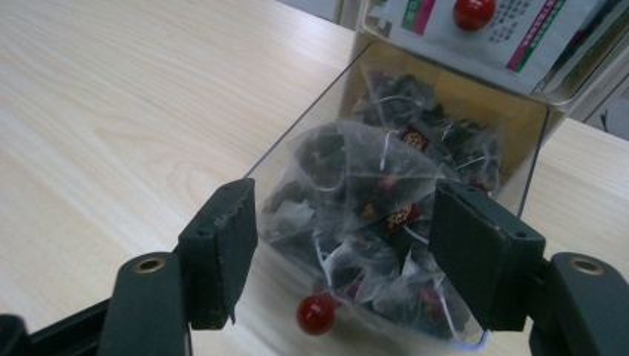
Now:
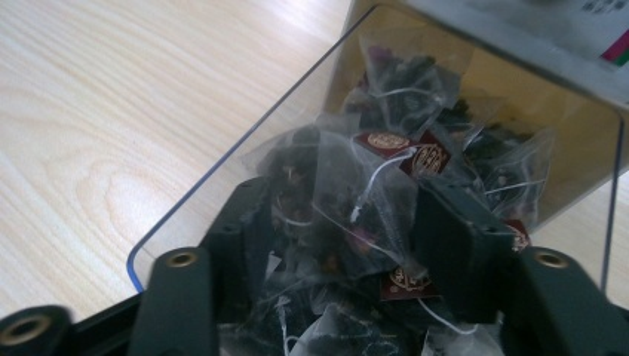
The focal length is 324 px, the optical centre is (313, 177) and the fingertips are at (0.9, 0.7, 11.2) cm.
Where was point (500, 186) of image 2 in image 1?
[468, 161]
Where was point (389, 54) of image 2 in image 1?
[381, 74]
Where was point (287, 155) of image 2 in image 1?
[315, 144]
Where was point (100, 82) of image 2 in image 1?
[173, 108]
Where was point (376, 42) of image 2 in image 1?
[372, 67]
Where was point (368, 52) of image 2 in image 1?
[367, 74]
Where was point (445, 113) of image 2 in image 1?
[426, 114]
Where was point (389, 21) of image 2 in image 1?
[380, 52]
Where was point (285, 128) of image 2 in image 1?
[312, 125]
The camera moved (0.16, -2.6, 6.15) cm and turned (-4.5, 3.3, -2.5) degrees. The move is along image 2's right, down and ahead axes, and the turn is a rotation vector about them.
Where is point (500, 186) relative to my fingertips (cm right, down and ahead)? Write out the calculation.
In image 1: (468, 161)
Lens distortion: small
Without the rotation = (468, 161) rotated by (4.5, -3.3, 2.5) degrees = (448, 142)
Shift in x = 448 - 500 = -52 px
Pixels from centre = 448 - 313 = 135 px
Depth = (focal length · move right - pixels from centre · move ahead) / shift = (324 · 0.16 - 135 · 6.15) / (-52) = (51.84 - 830.25) / (-52) = -778.41 / (-52) = 15.0 cm
Right of the camera = (x - centre x) · depth / focal length = (500 - 313) · 15.0 / 324 = 8.7 cm
Down from the camera = (y - centre y) · depth / focal length = (186 - 177) · 15.0 / 324 = 0.4 cm
Offset = (right, down, depth) - fingertips = (8.7, 0.4, 15.0) - (0.9, 0.7, 11.2) = (7.8, -0.3, 3.8) cm
Would closing now pinch that exact spot? no
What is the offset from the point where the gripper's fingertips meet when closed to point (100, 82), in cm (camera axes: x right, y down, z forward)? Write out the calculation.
In image 1: (173, 108)
Lens distortion: small
Without the rotation = (173, 108) rotated by (4.5, -3.3, 2.5) degrees = (151, 72)
Shift in x = 151 - 100 = 51 px
Pixels from centre = 151 - 313 = -162 px
Depth = (focal length · move right - pixels from centre · move ahead) / shift = (324 · 0.16 - (-162) · 6.15) / 51 = (51.84 - (-996.3)) / 51 = 1048.14 / 51 = 20.6 cm
Right of the camera ≈ -13.8 cm
Down from the camera ≈ -6.1 cm
Offset = (right, down, depth) - fingertips = (-13.8, -6.1, 20.6) - (0.9, 0.7, 11.2) = (-14.7, -6.8, 9.4) cm
Would closing now pinch that exact spot? no
